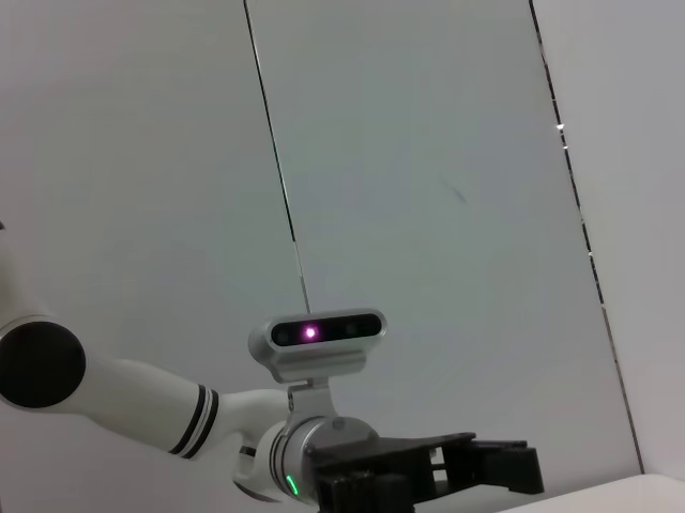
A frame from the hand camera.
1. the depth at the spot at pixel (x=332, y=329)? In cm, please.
42.6 cm
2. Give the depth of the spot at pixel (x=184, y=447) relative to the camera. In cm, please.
47.1 cm
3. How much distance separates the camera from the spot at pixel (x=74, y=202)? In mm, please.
783 mm
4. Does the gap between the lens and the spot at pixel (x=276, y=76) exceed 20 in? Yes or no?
yes
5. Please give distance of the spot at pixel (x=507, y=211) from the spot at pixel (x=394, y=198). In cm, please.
15.6 cm
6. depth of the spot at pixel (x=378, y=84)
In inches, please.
34.1 in
